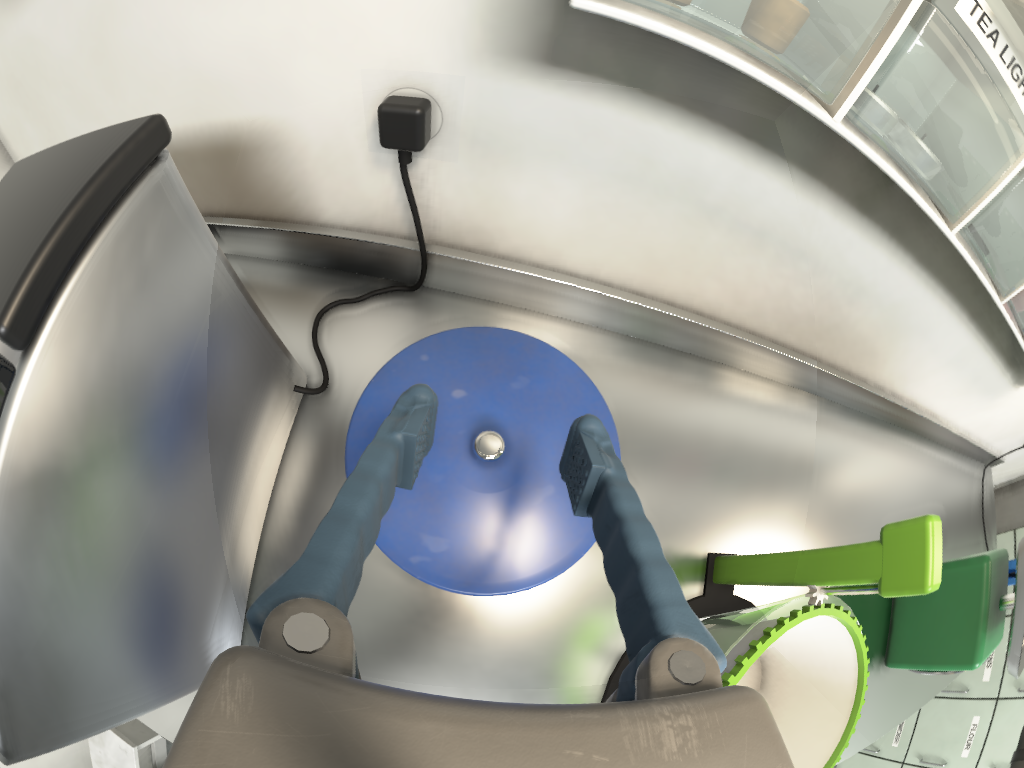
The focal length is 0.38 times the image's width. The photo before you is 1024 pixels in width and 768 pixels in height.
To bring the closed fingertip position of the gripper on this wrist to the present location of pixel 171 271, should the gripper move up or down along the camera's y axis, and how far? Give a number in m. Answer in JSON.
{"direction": "up", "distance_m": 0.080}

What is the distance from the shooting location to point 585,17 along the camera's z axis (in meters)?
0.152

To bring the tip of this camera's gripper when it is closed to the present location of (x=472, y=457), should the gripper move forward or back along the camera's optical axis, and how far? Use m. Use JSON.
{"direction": "forward", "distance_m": 0.084}

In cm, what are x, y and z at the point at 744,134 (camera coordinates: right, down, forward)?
(16.0, -17.1, 19.5)

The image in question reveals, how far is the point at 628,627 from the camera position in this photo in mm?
90

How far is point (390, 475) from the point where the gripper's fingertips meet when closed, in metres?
0.066

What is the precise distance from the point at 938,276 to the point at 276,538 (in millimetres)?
699

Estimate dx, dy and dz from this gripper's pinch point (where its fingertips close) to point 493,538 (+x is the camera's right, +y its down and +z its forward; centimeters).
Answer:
(-0.7, 7.8, 6.5)

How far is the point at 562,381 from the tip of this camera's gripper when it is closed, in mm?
128

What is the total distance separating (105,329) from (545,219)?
319 millimetres

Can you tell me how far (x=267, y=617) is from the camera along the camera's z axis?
0.177ft

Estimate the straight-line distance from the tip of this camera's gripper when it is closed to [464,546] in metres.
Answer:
0.106

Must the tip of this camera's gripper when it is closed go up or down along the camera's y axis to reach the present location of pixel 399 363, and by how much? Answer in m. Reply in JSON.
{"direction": "up", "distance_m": 0.038}

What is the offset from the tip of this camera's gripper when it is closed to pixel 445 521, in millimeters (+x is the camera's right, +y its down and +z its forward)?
(-38, 67, 65)

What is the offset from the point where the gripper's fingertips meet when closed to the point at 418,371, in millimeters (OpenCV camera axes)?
(-63, -32, 103)

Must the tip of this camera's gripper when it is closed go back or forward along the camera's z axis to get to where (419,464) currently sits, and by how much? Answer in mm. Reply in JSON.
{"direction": "back", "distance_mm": 26}

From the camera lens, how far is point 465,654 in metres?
0.277

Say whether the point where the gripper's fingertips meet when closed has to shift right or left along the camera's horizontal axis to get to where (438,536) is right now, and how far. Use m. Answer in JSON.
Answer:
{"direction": "left", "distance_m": 0.043}

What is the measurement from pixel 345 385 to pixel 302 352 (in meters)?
0.064

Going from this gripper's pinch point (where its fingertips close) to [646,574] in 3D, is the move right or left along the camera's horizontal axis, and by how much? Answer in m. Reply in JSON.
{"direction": "right", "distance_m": 0.041}
